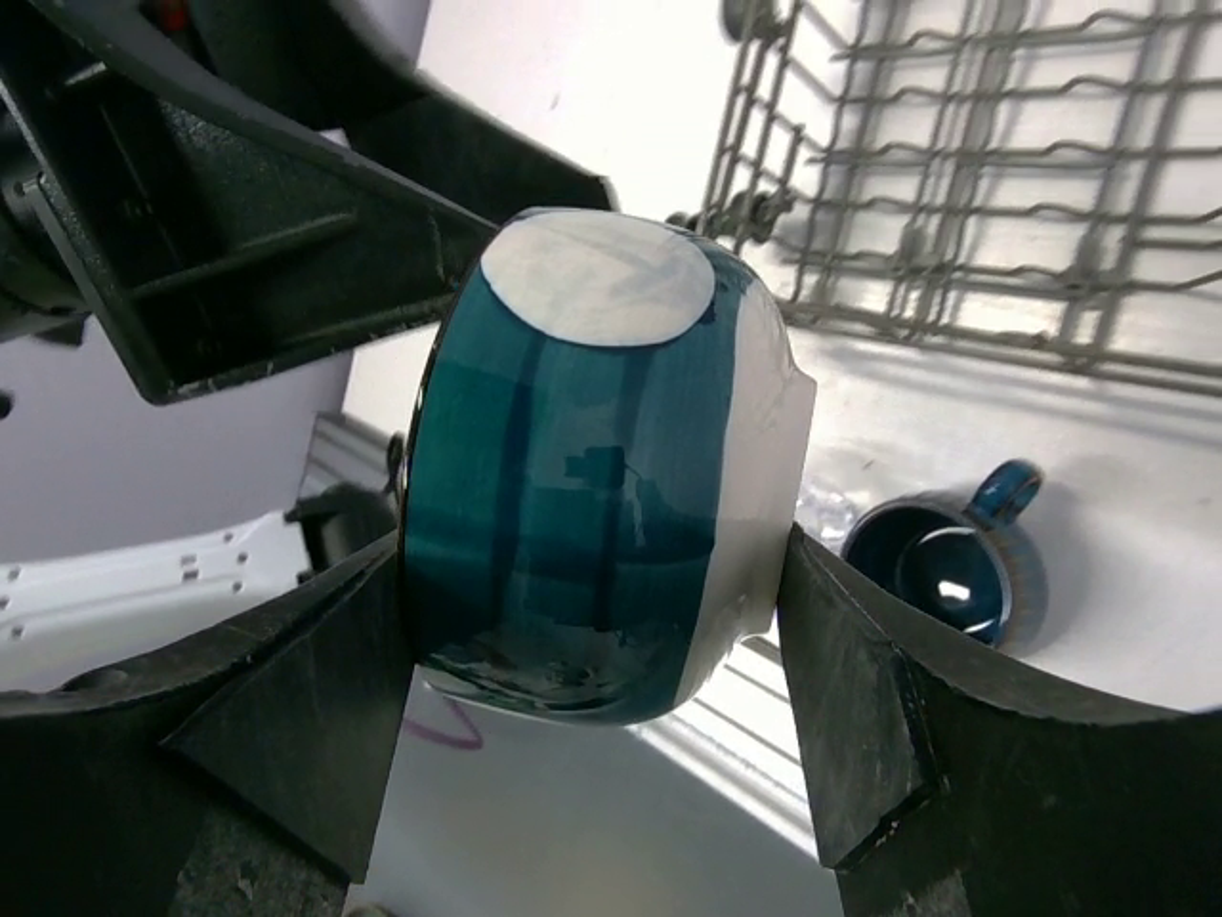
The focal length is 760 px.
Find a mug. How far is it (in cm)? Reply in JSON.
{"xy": [604, 453], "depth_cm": 11.1}
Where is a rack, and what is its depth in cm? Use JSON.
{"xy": [999, 191], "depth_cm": 36.4}
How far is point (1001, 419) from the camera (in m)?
0.359
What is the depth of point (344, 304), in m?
0.155
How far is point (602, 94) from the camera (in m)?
0.549
